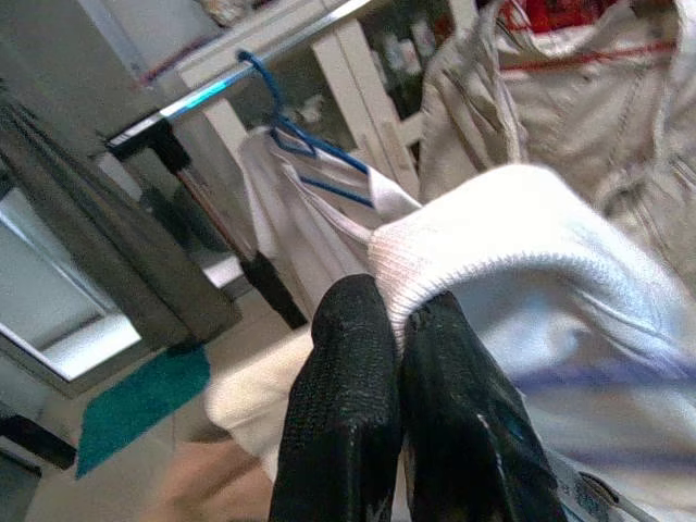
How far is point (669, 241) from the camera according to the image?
1.880 feet

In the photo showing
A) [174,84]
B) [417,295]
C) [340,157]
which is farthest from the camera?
[174,84]

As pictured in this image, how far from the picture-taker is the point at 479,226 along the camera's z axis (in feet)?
0.265

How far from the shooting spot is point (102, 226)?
120.5cm

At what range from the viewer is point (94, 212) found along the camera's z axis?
1.182 meters

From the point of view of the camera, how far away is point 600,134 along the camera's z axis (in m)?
0.579

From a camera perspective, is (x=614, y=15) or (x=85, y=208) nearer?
(x=614, y=15)

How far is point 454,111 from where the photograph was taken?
0.607 metres

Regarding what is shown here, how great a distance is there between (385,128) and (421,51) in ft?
0.727

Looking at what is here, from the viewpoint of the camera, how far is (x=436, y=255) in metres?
0.078

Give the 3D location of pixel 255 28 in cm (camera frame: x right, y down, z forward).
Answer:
(-20.2, -49.1, 92.4)

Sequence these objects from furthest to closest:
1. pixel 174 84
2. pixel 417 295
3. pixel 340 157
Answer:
pixel 174 84, pixel 340 157, pixel 417 295

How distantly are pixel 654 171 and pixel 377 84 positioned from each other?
67.5cm

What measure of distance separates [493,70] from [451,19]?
598 mm

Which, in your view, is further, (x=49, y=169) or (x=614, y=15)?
(x=49, y=169)

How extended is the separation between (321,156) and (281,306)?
6.85 inches

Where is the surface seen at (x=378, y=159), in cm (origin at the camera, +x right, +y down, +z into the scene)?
(7.3, -25.8, 112.2)

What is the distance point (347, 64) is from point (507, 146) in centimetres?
56.0

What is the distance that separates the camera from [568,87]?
0.557m

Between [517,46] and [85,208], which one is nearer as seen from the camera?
[517,46]

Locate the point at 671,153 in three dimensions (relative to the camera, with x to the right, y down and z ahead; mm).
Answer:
(389, -129, 525)

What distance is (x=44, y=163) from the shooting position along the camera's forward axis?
110.6cm
